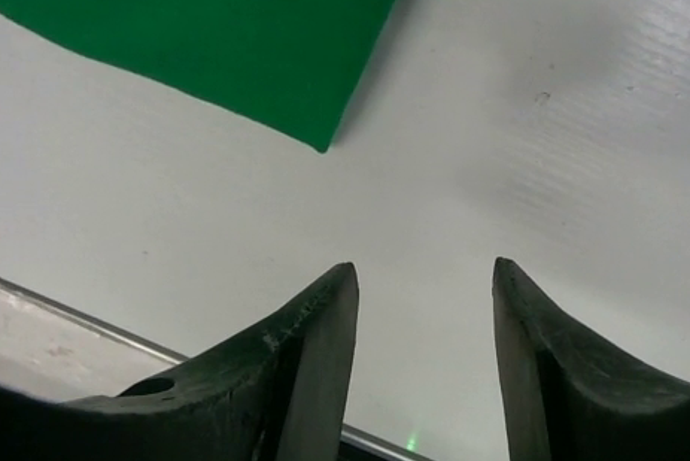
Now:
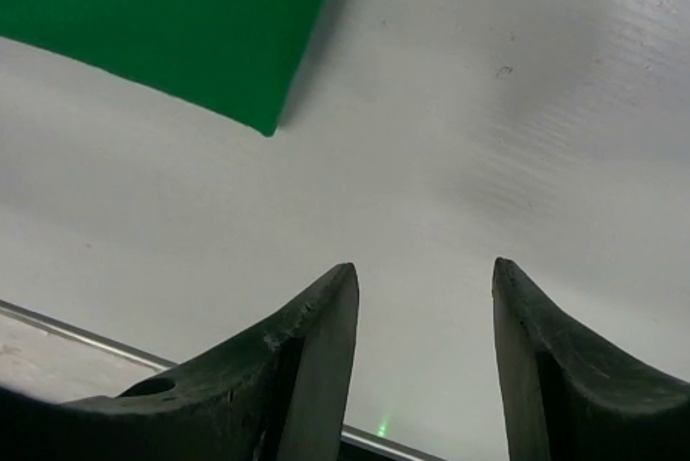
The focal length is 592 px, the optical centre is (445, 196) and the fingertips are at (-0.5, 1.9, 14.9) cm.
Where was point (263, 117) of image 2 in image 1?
[318, 135]
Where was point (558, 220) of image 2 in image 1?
[584, 233]
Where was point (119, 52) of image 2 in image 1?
[194, 75]
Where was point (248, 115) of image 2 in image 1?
[304, 133]
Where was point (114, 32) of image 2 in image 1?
[191, 56]
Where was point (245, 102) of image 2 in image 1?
[301, 121]
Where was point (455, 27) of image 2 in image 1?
[498, 55]
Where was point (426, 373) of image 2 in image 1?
[455, 385]
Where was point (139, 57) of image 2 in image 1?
[211, 79]
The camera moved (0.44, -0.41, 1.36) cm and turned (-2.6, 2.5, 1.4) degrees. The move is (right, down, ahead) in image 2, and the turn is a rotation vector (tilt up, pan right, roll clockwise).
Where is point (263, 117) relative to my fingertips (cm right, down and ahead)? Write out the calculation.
In image 1: (318, 135)
Lens distortion: small
Corrected for the turn = (318, 135) rotated by (2.6, -2.5, -1.4) degrees = (288, 110)
Disparity in x = 288 - 263 = 25 px
Pixels from centre = 288 - 445 = -157 px
Depth = (focal length · move right - pixels from centre · move ahead) / disparity = (592 · 0.44 - (-157) · 1.36) / 25 = (260.48 - (-213.52)) / 25 = 474 / 25 = 19.0 cm
Right of the camera = (x - centre x) · depth / focal length = (263 - 445) · 19.0 / 592 = -5.8 cm
Down from the camera = (y - centre y) · depth / focal length = (117 - 196) · 19.0 / 592 = -2.5 cm
From the fingertips = (right, down, depth) - fingertips = (-5.8, -2.5, 19.0) - (-0.5, 1.9, 14.9) = (-5.3, -4.4, 4.1) cm
Between the fingers? no
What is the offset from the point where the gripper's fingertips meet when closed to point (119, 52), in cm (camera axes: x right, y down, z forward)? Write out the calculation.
In image 1: (194, 75)
Lens distortion: small
Corrected for the turn = (194, 75) rotated by (2.6, -2.5, -1.4) degrees = (157, 51)
Disparity in x = 157 - 119 = 38 px
Pixels from centre = 157 - 445 = -288 px
Depth = (focal length · move right - pixels from centre · move ahead) / disparity = (592 · 0.44 - (-288) · 1.36) / 38 = (260.48 - (-391.68)) / 38 = 652.16 / 38 = 17.2 cm
Right of the camera = (x - centre x) · depth / focal length = (119 - 445) · 17.2 / 592 = -9.5 cm
Down from the camera = (y - centre y) · depth / focal length = (52 - 196) · 17.2 / 592 = -4.2 cm
From the fingertips = (right, down, depth) - fingertips = (-9.5, -4.2, 17.2) - (-0.5, 1.9, 14.9) = (-9.0, -6.1, 2.3) cm
Between the fingers? no
